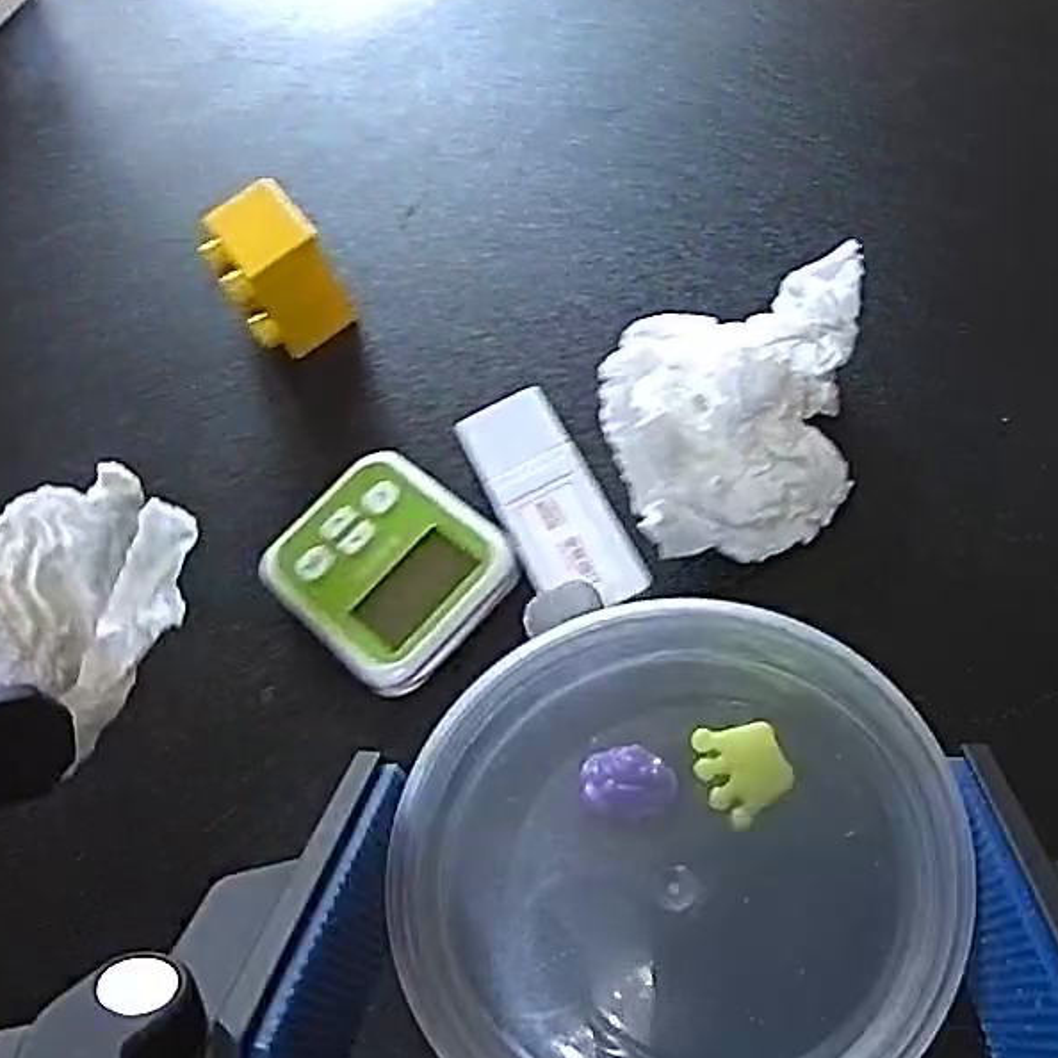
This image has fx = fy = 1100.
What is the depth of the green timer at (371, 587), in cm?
22.3
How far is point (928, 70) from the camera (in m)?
0.29
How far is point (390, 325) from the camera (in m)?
0.27
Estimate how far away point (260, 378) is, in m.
0.26
